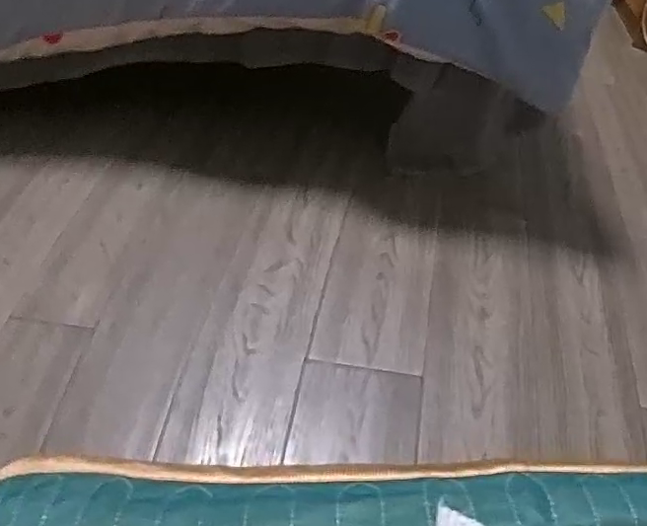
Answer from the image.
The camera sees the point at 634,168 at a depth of 92.1 centimeters.
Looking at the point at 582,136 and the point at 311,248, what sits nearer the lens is the point at 311,248.
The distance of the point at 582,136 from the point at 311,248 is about 56.0 centimeters.
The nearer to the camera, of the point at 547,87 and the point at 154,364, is the point at 154,364.
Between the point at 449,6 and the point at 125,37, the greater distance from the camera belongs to the point at 125,37.
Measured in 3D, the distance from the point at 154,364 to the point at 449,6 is 48.0 centimeters.
